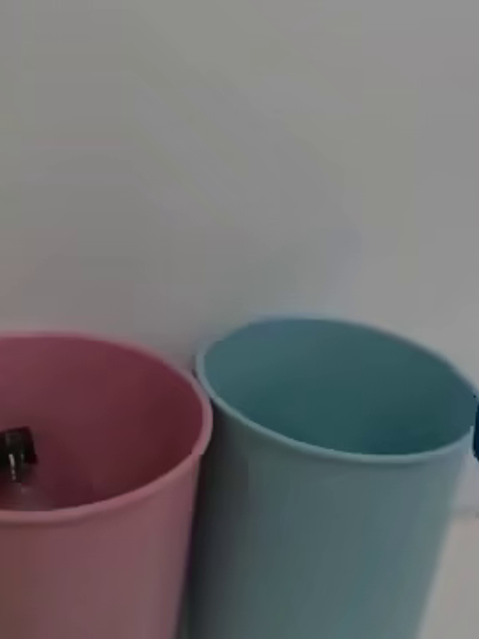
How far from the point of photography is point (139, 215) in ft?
1.386

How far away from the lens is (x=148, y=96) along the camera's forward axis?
393mm

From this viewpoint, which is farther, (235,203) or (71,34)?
(235,203)

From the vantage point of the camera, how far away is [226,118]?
417 mm

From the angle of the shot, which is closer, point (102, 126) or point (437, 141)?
point (102, 126)

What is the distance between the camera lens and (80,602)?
1.021 feet

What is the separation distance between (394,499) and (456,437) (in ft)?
0.246

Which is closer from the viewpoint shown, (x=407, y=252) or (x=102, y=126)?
(x=102, y=126)

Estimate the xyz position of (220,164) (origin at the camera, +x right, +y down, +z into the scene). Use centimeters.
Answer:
(-1.2, -9.8, 42.8)

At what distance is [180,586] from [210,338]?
16.2 cm

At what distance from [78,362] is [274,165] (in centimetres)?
17.4

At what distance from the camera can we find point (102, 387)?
0.427 metres

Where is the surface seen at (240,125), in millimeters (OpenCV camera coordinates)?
(1, -121, 423)

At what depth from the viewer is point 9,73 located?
0.359 meters

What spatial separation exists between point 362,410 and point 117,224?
0.683 ft

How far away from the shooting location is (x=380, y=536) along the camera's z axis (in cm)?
37.1

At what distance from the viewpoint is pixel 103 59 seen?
37.4 centimetres

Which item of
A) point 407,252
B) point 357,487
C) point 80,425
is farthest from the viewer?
point 407,252

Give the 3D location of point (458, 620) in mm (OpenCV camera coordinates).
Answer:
(165, 224, 560)

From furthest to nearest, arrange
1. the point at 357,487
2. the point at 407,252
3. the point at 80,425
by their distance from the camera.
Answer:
the point at 407,252
the point at 80,425
the point at 357,487

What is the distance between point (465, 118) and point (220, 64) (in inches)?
7.57

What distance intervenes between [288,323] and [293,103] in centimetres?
14.7

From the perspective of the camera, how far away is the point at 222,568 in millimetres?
405
